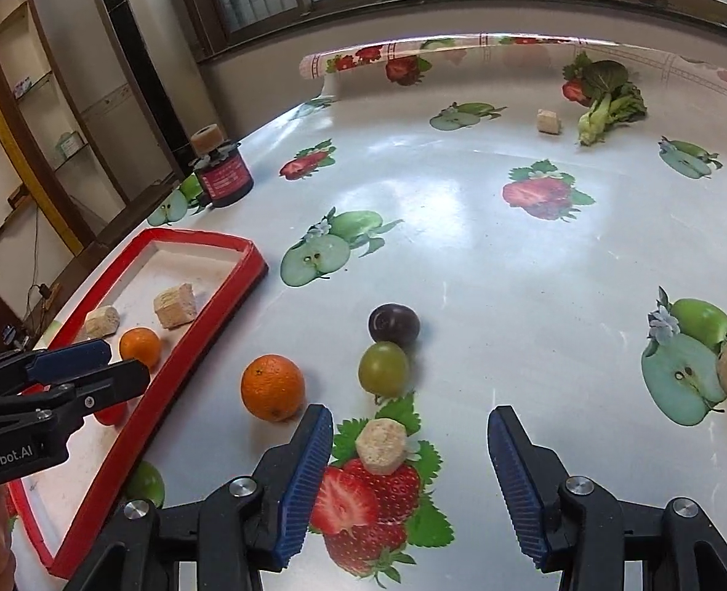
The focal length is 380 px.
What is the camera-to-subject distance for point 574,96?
381mm

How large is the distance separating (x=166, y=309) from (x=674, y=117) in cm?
57.8

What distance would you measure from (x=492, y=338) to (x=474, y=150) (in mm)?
225

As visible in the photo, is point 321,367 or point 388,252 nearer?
point 321,367

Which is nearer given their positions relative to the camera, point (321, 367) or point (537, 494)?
point (537, 494)

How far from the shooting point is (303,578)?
0.140m

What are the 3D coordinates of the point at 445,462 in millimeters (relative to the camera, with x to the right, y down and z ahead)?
(37, 78, 162)

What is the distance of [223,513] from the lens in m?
0.066

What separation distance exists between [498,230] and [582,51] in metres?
0.338

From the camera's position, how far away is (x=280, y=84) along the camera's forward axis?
159.5 centimetres

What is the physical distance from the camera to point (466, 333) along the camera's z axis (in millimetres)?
206

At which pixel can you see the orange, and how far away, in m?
(272, 388), 0.188 m

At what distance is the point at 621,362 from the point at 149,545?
0.692 ft

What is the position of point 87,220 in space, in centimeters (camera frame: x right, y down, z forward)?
(-154.1, -43.3, 166.4)

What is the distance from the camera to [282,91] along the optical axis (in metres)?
1.620

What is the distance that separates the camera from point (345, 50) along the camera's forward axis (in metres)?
0.468

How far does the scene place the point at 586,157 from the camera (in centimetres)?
29.4

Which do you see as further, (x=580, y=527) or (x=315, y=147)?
(x=315, y=147)

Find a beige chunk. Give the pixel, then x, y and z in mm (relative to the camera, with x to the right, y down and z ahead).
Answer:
(379, 446), at (6, 67, 159)
